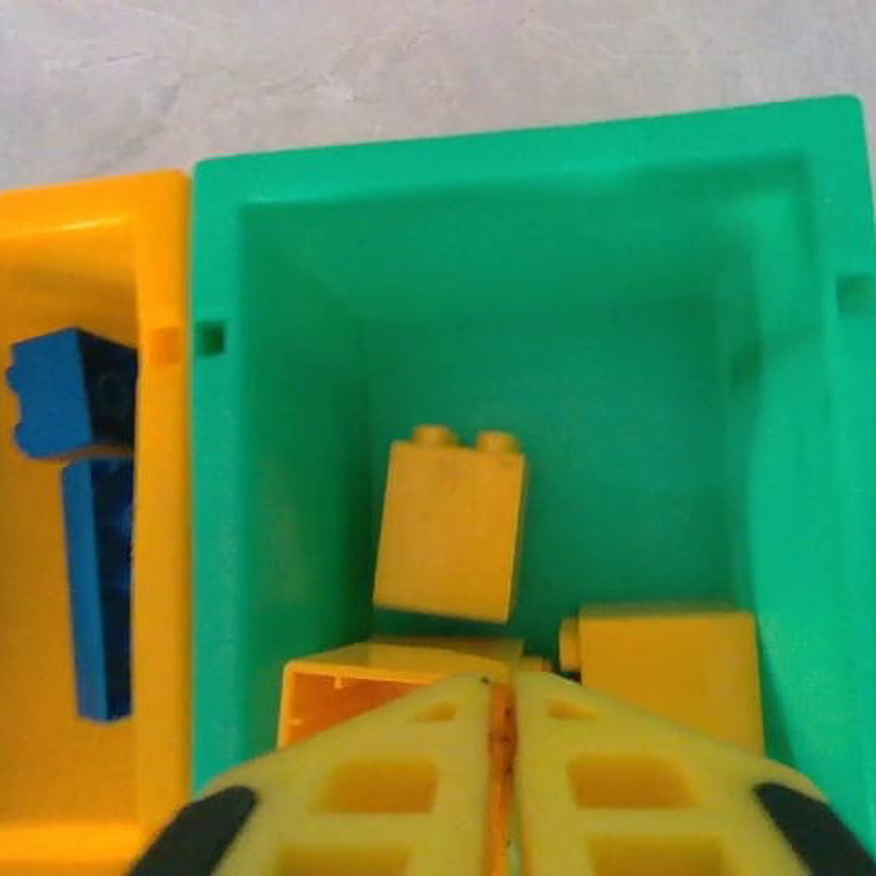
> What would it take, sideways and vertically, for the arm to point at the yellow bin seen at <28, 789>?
136 mm to the left, then 109 mm down
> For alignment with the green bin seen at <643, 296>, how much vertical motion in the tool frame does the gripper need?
22 mm up
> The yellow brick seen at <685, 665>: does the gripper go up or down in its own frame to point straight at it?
down
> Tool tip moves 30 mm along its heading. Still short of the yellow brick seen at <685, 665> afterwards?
yep
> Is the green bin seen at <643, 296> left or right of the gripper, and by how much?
39 mm to the right
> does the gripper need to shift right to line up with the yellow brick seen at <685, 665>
yep
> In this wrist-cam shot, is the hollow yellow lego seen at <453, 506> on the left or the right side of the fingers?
left
